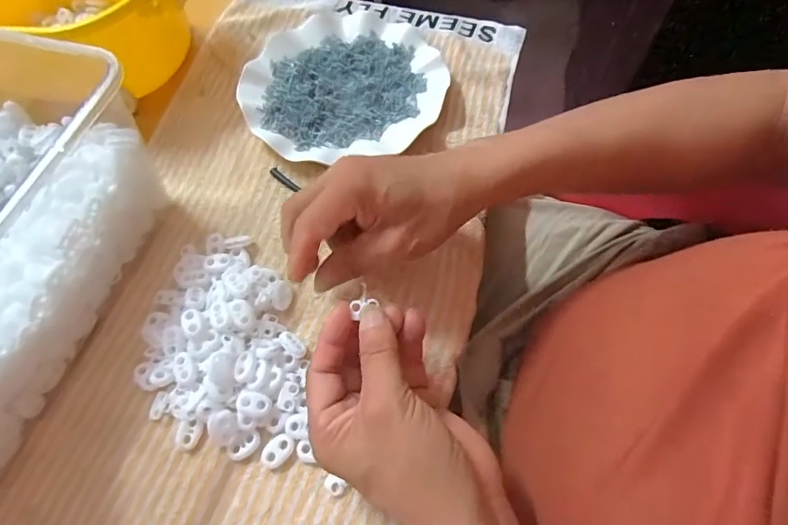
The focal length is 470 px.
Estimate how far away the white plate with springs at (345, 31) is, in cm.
44.0
